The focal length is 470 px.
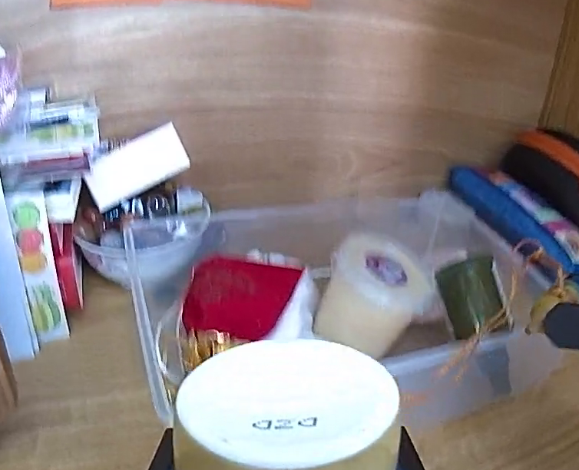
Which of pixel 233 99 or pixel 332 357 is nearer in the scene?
pixel 332 357

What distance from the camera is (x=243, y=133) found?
409 millimetres

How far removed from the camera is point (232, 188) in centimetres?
42.9

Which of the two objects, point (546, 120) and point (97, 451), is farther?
point (546, 120)

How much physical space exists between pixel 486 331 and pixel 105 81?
1.083 feet

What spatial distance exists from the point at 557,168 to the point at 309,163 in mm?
254

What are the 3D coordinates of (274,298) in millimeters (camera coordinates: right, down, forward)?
(-8, 36, 265)

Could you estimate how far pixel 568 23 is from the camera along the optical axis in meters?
0.447

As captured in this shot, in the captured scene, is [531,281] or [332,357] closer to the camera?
[332,357]

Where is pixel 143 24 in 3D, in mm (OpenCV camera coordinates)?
(-111, -168, 332)

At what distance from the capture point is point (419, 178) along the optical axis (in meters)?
0.507

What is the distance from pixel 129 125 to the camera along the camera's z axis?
367mm

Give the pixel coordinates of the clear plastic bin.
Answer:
(481, 370)

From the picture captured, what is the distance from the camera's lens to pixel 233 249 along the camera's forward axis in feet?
1.084

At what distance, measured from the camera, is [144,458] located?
22.5cm

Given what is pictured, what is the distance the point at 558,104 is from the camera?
1.589ft

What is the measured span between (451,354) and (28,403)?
0.811 ft
